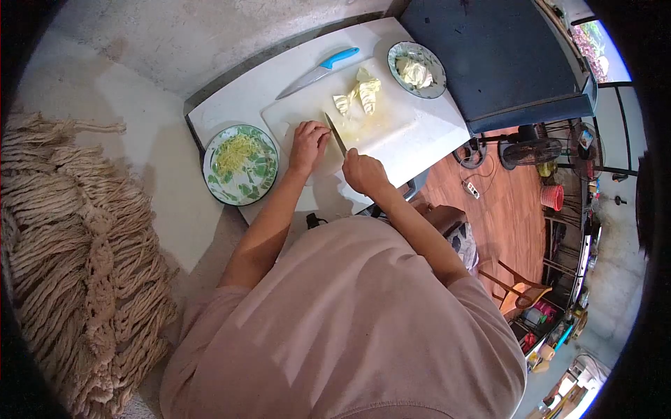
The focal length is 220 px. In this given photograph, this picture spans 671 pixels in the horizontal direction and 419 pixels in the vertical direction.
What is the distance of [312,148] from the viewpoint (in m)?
0.50

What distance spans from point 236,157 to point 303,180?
0.20 m

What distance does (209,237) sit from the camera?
1.365 feet

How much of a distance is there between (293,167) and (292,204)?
0.309 ft

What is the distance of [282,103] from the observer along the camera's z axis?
0.54 meters

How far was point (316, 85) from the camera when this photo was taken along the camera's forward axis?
1.771 ft

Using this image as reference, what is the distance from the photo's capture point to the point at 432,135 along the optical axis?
0.60 meters

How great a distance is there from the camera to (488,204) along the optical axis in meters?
1.54

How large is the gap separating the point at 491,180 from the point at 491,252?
73.7 cm

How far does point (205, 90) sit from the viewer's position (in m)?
0.59

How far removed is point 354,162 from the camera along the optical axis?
48.0 centimetres

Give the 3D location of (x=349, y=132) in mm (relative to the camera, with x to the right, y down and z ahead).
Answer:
(69, -202, 564)

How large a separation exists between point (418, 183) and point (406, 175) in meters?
0.06

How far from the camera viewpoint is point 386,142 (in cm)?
58.3

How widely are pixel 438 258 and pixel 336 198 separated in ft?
1.04

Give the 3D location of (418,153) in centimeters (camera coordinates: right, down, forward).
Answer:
(28.9, -16.1, 60.5)

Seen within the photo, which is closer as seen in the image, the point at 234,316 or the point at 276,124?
the point at 234,316

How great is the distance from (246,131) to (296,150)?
0.15 m

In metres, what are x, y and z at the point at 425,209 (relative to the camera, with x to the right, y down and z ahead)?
(0.749, 0.029, 1.484)
